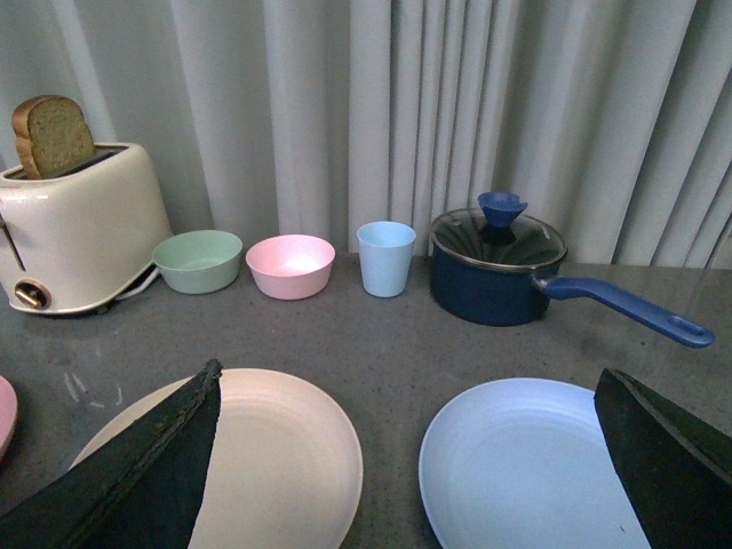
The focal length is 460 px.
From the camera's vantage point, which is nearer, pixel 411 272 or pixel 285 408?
pixel 285 408

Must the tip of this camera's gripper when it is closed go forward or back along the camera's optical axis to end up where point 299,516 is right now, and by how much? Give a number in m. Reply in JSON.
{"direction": "forward", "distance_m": 0.230}

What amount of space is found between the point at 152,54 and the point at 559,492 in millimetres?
683

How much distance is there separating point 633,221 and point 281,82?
532mm

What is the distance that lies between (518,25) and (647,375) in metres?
0.43

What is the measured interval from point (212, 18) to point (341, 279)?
36.4 centimetres

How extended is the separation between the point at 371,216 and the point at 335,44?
0.23 meters

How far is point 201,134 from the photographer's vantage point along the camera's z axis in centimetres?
61.8

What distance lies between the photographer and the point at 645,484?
0.08 m

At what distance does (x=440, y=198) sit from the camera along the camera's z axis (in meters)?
0.65

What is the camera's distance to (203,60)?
0.57 meters

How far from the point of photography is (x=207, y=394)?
0.302 ft

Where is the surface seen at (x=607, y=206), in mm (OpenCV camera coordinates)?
(342, -104, 641)

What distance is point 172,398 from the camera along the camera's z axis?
8.6 centimetres

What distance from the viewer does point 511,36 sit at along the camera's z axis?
536 mm

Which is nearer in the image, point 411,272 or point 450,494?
point 450,494

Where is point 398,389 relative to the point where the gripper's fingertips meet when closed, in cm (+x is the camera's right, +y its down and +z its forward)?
(2.4, 8.7, 35.6)

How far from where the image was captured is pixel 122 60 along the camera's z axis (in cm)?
59.2

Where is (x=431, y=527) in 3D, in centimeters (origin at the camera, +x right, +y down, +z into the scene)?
(4.8, 18.3, 33.3)

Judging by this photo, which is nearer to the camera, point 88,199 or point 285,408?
point 285,408

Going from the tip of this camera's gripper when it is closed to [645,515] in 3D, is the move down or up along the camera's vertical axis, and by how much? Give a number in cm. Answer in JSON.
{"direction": "down", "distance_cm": 2.2}

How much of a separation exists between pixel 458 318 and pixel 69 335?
45.6 centimetres

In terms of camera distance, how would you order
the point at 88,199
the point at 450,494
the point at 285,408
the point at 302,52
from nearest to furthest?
1. the point at 450,494
2. the point at 285,408
3. the point at 88,199
4. the point at 302,52

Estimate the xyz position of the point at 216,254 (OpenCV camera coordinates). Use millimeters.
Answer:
(-216, -37, 656)

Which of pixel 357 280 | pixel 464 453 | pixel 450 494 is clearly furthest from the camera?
pixel 357 280

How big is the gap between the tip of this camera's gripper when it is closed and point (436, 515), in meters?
0.27

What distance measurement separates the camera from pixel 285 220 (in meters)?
0.69
